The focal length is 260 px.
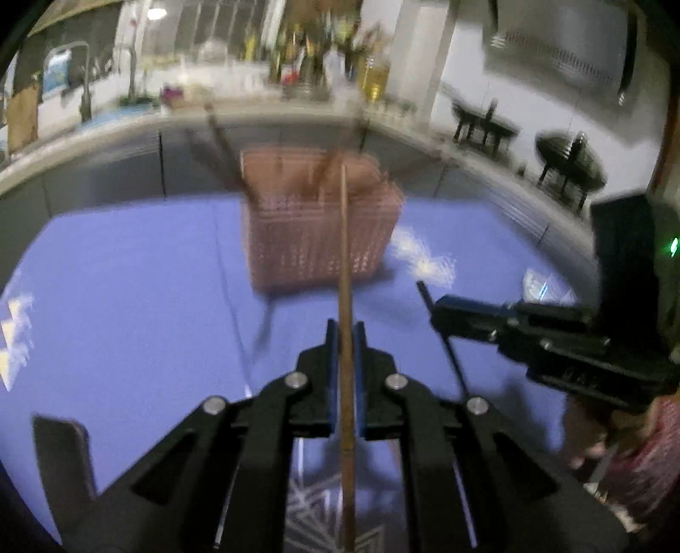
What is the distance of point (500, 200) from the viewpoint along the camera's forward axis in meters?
0.649

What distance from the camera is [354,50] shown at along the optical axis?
0.959 m

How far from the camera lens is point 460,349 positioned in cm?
27.1

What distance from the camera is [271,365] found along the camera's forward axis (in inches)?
8.22

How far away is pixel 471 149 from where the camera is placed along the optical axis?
2.489 feet

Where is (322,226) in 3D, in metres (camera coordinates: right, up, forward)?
(-0.020, 0.039, 0.240)

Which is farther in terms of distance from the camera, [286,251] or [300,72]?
[300,72]

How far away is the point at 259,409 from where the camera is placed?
0.223 feet

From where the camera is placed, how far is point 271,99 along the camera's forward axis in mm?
698

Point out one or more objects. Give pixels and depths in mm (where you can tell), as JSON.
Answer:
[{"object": "brown chopstick", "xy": [344, 256]}, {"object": "pink perforated basket", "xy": [318, 239], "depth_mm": 249}]

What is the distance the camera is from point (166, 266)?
10.08 inches

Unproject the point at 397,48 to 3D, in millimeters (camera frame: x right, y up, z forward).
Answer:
(271, 1125, 964)

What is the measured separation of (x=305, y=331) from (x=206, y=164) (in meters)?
0.627

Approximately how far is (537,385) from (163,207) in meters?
0.605

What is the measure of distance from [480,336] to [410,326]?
15.1 centimetres

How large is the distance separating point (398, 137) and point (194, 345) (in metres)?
0.897

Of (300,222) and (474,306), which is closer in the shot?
(474,306)

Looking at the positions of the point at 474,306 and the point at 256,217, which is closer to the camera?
the point at 474,306
